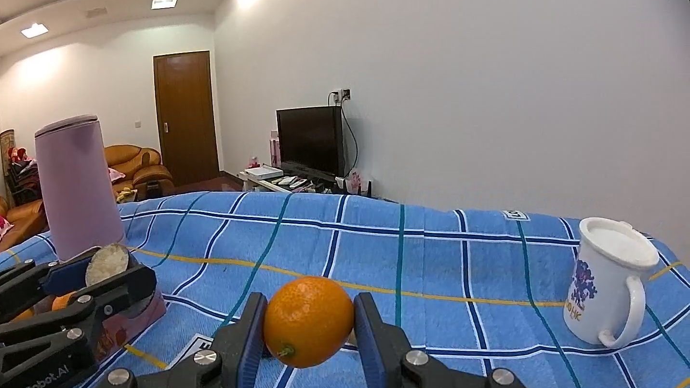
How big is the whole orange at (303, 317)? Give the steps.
Actual size ≈ 3.3 cm
Endpoints: (280, 288), (334, 355)
Size in the image = √((334 - 280)² + (355 - 288)²) = 86 px
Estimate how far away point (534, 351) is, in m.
0.17
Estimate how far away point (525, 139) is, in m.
0.91
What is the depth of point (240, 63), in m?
3.06
